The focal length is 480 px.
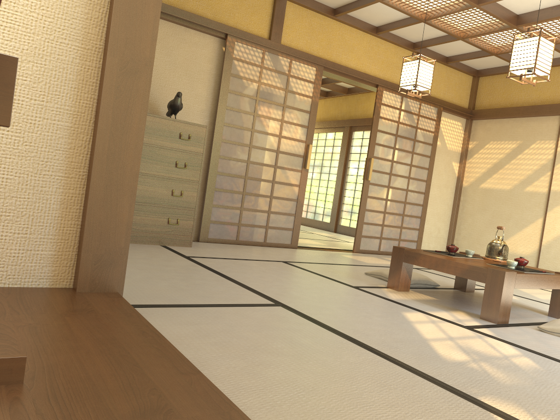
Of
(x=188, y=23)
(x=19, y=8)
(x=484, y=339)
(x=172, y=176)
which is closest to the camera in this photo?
(x=19, y=8)

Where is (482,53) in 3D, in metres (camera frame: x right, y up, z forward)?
(2.78, 2.14, 6.66)

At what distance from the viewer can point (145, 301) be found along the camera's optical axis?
247 cm

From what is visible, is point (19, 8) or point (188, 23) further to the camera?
point (188, 23)

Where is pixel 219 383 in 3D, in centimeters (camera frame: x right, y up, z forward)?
(-20, -57, 159)

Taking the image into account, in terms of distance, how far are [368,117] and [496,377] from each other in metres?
8.03

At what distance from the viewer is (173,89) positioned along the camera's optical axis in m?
5.06

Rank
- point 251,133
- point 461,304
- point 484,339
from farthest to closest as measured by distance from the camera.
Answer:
point 251,133 > point 461,304 > point 484,339

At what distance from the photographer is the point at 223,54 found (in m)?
5.32

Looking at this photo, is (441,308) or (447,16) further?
(447,16)

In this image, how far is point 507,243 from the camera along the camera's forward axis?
6973mm

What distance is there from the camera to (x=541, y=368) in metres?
2.29

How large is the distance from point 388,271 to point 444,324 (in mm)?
1463

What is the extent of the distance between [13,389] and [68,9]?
1.47 meters

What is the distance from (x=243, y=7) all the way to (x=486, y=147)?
4.30m

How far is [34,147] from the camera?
1897 millimetres

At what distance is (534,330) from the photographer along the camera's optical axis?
3157 millimetres

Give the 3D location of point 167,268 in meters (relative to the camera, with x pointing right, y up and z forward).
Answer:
(-0.80, -0.42, 3.45)

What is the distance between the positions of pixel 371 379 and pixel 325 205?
8758mm

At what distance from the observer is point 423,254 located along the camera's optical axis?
12.2 ft

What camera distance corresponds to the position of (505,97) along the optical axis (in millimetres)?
7213

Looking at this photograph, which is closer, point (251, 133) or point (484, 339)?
point (484, 339)

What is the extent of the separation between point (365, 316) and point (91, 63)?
77.3 inches
